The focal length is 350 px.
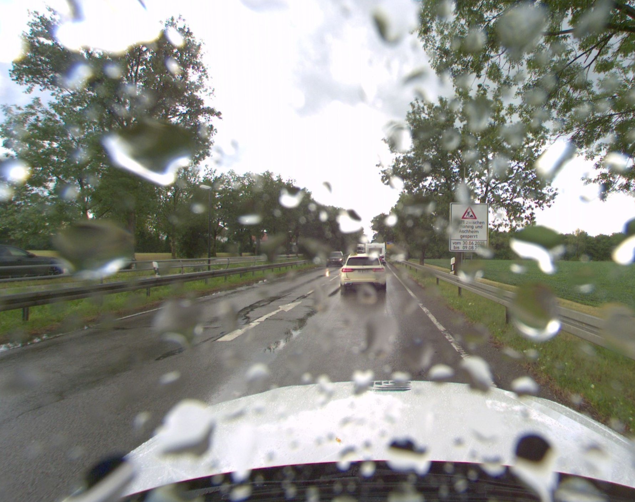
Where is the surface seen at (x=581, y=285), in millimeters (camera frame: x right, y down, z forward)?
(21628, 2845, 25063)

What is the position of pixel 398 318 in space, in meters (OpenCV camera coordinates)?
(1.88, 1.51, 7.58)

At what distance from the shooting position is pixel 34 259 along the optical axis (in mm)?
17465

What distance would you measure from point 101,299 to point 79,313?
9.29 feet

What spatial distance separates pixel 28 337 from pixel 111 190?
84.1 ft

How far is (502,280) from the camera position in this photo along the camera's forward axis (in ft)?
97.1

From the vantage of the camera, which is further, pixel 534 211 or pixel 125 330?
pixel 534 211

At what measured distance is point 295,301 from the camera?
10919 mm

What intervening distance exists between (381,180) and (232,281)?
1174cm

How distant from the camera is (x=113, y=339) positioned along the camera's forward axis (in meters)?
7.00

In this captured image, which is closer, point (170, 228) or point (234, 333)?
point (234, 333)

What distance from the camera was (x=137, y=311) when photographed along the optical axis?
10615 millimetres

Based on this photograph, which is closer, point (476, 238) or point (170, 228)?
point (476, 238)

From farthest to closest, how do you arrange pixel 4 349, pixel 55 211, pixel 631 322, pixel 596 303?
1. pixel 55 211
2. pixel 596 303
3. pixel 631 322
4. pixel 4 349

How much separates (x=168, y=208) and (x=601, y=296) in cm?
4178

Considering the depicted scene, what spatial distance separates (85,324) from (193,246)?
149 ft

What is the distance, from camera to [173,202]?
47.4 meters

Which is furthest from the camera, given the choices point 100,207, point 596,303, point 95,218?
point 100,207

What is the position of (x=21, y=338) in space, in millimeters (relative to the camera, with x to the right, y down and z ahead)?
(-5347, 1595, 7520)

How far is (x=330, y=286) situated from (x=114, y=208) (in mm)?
29452

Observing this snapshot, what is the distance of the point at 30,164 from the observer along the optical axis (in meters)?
27.5

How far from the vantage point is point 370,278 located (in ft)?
42.0

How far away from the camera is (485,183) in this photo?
20.2 meters
